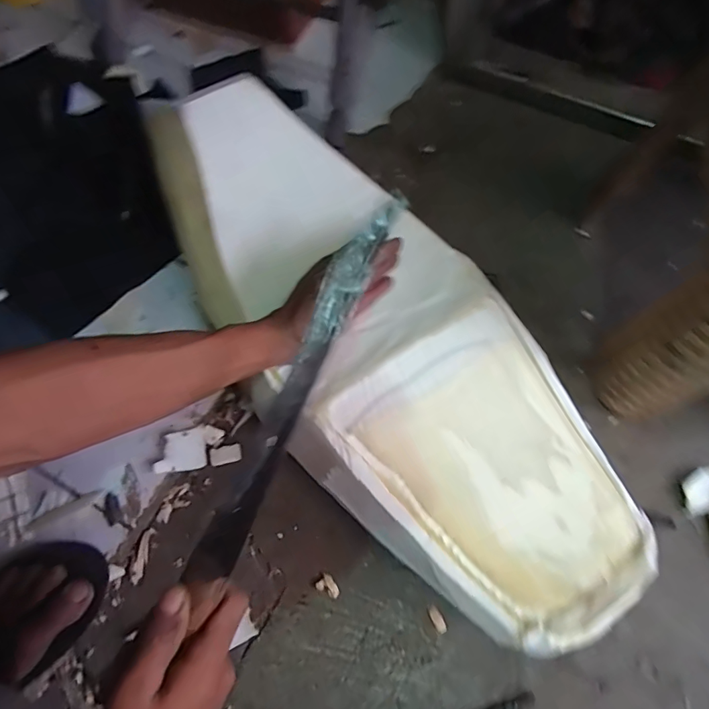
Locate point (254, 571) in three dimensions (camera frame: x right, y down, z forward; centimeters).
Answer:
(-10.5, 22.9, 50.7)

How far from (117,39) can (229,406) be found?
0.624m

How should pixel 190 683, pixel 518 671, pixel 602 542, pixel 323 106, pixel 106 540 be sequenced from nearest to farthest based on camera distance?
pixel 190 683
pixel 602 542
pixel 518 671
pixel 106 540
pixel 323 106

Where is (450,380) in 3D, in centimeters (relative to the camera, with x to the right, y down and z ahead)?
(9.3, 2.5, 45.2)

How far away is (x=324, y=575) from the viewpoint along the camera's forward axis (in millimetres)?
502

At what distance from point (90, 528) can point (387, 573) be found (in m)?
0.320

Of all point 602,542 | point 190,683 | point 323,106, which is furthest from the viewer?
point 323,106

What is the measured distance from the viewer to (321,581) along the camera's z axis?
1.638ft

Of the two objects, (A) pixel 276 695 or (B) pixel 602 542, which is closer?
(B) pixel 602 542

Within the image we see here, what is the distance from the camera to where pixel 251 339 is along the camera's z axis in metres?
0.415

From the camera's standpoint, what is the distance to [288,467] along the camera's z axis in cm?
53.7

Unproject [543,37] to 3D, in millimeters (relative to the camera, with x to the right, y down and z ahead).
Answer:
(297, -496, 720)

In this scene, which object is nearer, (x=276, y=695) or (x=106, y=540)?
(x=276, y=695)

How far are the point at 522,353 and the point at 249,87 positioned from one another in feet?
1.343

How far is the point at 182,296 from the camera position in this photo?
62.3 cm

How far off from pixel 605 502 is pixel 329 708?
1.075 feet

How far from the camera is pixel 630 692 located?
17.37 inches

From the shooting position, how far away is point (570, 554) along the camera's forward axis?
40.5cm

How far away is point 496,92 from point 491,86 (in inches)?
0.43

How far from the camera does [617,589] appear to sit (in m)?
0.395

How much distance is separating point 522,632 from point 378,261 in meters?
0.364

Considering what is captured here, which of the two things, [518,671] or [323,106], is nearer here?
[518,671]

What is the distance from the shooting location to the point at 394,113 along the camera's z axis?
27.32 inches
